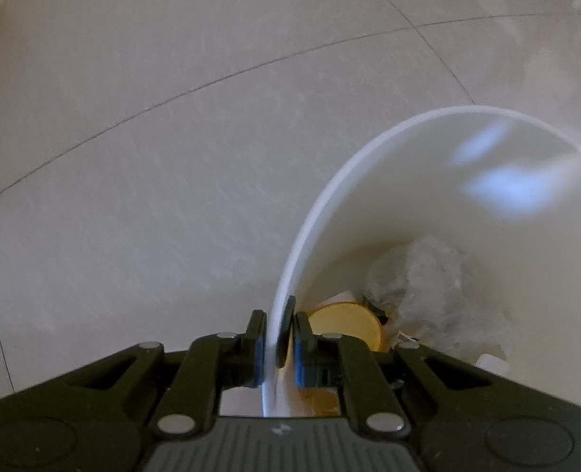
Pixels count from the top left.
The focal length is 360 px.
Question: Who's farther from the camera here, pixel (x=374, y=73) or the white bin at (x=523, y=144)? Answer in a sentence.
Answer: That would be pixel (x=374, y=73).

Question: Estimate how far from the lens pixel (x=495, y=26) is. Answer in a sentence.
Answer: I'd say 531 mm.

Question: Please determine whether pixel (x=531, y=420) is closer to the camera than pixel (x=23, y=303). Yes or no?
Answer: yes

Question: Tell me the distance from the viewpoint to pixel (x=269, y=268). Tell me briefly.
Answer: Approximately 412 mm.

